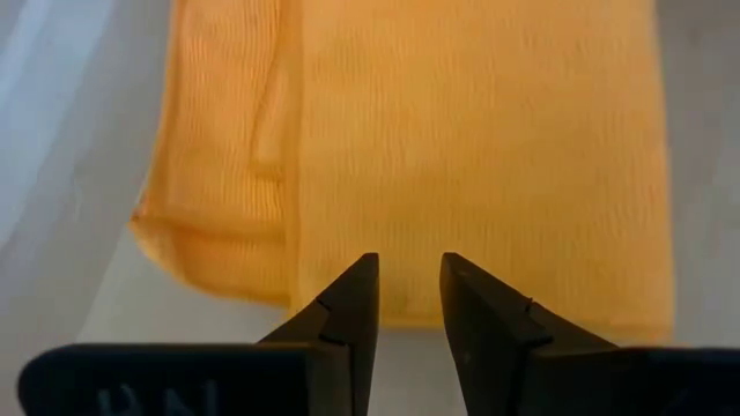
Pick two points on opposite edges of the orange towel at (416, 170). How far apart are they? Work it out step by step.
Real size ≈ 16.9 cm
Edges: (152, 170), (665, 170)
Apparent size = 665 - 152 = 513 px
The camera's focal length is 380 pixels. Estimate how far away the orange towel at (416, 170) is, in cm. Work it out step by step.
Distance from the camera = focal length × real size / apparent size = 380 × 16.9 / 513 = 12.5 cm
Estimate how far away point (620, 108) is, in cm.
11.6
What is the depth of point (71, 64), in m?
0.157
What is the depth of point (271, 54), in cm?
13.7
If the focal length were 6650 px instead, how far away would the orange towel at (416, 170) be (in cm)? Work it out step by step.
Distance from the camera = focal length × real size / apparent size = 6650 × 16.9 / 513 = 219.1 cm
